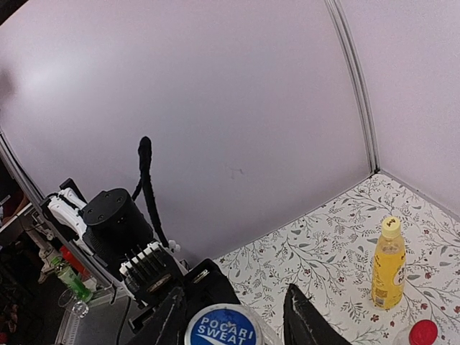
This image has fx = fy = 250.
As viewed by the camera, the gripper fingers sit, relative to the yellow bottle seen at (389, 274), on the left.
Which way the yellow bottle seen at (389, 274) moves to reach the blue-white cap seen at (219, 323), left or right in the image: left.
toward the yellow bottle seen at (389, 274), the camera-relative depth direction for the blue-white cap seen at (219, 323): farther
